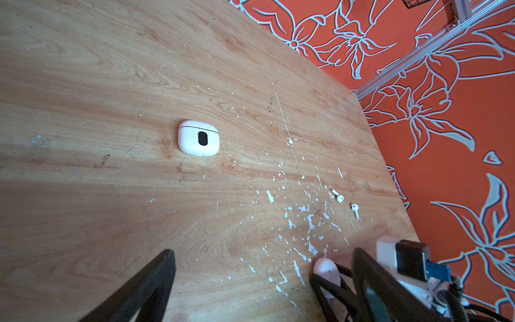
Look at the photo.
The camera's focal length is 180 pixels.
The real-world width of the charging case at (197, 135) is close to 52 mm.
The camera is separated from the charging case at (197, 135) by 232 mm.
